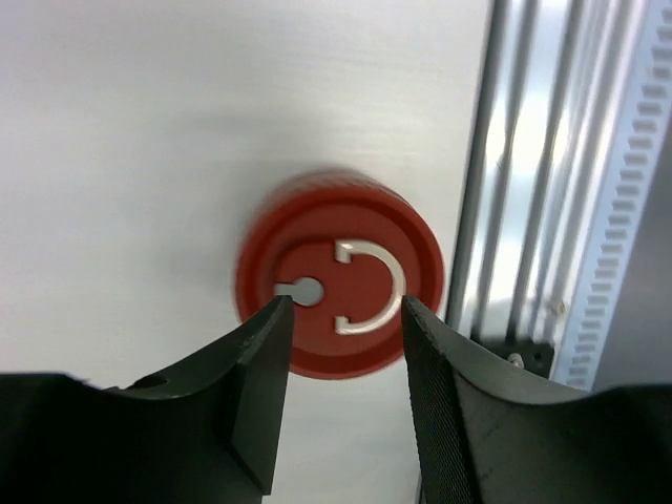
pixel <335, 223> depth from viewpoint:
0.21 m
pixel <416, 78> camera depth:
0.25 m
deeper object, pixel <444, 37> vs pixel <422, 402>:
Pixel <444, 37>
pixel <189, 65> depth (from camera):
0.23 m
measured distance pixel <335, 256> to pixel <189, 65>:
0.14 m
pixel <246, 330> vs pixel <335, 256> farther:
Pixel <335, 256>
real distance pixel <335, 223> to pixel <246, 330>:
0.11 m
